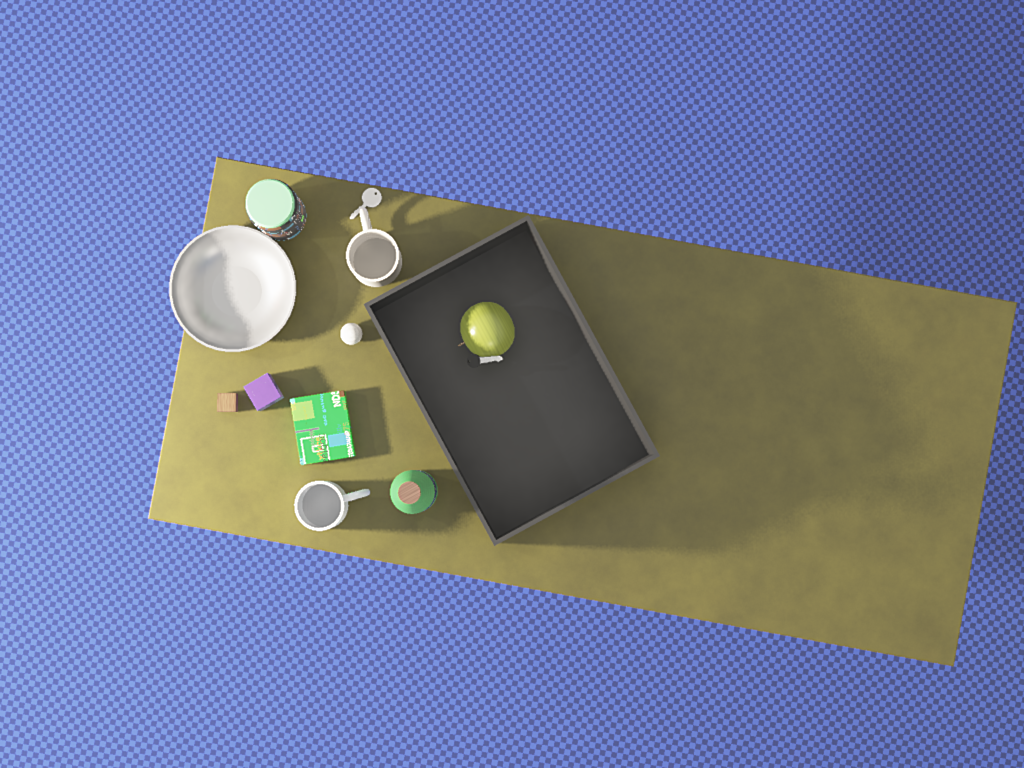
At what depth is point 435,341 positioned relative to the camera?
3043 mm

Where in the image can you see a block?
(227,402)

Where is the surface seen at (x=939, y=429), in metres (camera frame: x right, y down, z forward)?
(0.614, 0.065, 3.040)

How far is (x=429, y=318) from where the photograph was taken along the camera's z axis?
304.4cm

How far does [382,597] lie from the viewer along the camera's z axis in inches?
150.66

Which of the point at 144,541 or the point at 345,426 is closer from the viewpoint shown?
the point at 345,426

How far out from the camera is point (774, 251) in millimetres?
3851

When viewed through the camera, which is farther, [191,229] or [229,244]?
[191,229]

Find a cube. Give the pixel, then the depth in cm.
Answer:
(263,392), 300.4 cm

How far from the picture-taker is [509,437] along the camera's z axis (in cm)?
303.7

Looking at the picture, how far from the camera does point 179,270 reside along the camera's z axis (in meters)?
3.015

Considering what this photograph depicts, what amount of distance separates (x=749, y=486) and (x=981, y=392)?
1.183ft

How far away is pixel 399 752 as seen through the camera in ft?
12.519

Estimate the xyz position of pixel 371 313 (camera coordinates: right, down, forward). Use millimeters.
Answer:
(-194, -98, 2927)

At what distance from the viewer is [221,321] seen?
304.2 cm

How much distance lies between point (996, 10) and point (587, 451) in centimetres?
138.0

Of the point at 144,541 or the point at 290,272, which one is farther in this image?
the point at 144,541

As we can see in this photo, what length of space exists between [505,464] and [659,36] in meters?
1.154

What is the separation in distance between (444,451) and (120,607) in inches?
44.84
